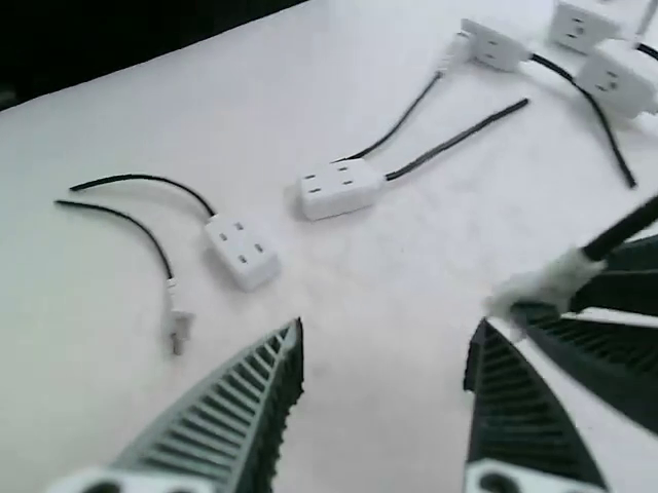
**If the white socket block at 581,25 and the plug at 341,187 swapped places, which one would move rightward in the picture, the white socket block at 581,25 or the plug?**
the plug

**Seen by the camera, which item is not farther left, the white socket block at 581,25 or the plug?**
the white socket block

